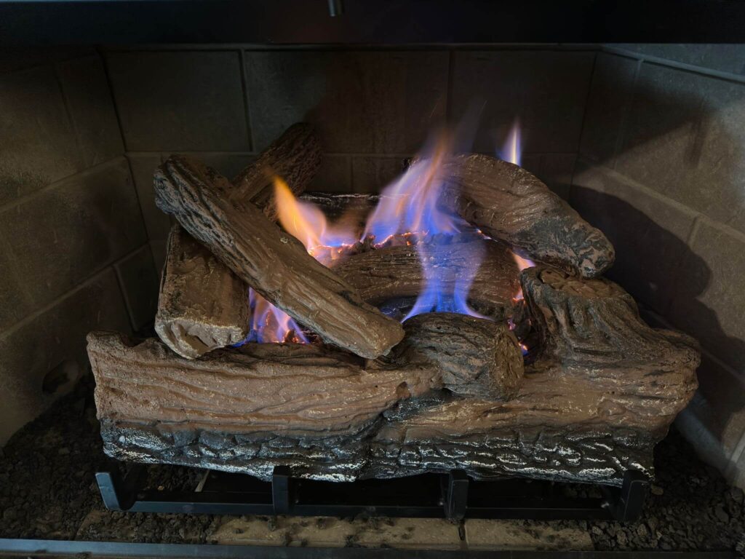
does pixel 508,147 sit closer to the lens than the angled log at 271,258 does No
Identify whichever of pixel 409,91 and the ceramic gas log at 415,397 lies farther from the camera. Pixel 409,91
Can you tell if pixel 374,276 is closer to the camera than pixel 285,360? No
